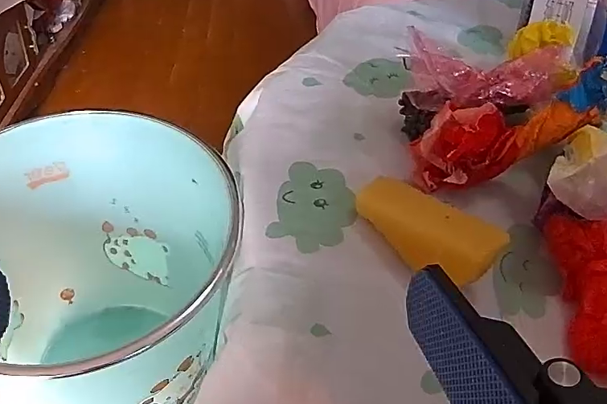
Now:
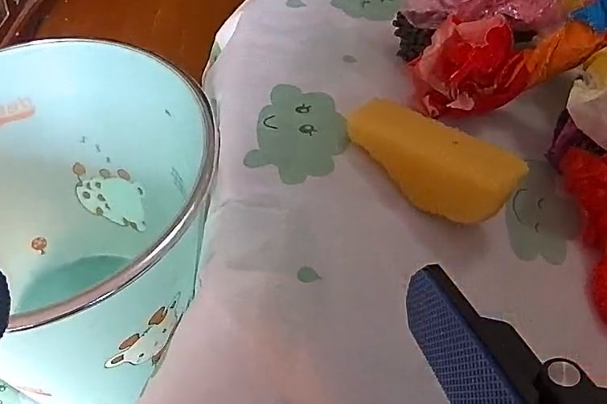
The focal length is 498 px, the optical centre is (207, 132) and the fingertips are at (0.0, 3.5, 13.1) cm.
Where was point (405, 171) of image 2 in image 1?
[404, 242]
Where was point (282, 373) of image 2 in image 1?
out of view
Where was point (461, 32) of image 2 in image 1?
[456, 117]
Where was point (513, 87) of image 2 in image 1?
[504, 160]
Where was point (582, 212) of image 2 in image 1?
[561, 271]
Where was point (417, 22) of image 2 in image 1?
[419, 102]
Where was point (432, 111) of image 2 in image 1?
[431, 185]
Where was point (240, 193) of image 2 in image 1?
[262, 260]
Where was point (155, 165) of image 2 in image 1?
[181, 228]
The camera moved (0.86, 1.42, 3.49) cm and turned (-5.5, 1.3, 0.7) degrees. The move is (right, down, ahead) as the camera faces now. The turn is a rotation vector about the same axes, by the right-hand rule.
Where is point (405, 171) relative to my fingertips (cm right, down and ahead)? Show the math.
In image 1: (404, 242)
Lens distortion: too large to triangulate
Depth ≈ 19.4 cm
Right of the camera ≈ 8.2 cm
Down from the camera ≈ 1.6 cm
From the fingertips = (right, down, depth) - fingertips = (8.2, 1.6, 19.4) - (0.0, 3.5, 13.1) = (8.2, -1.9, 6.3) cm
Would closing now pinch that exact spot? no
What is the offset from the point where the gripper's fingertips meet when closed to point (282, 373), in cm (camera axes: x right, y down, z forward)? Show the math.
In image 1: out of view, so can't triangulate
Depth ≈ 16.0 cm
Right of the camera ≈ 2.7 cm
Down from the camera ≈ 8.5 cm
From the fingertips = (right, down, depth) - fingertips = (2.7, 8.5, 16.0) - (0.0, 3.5, 13.1) = (2.7, 5.0, 2.9) cm
Would closing now pinch that exact spot? no
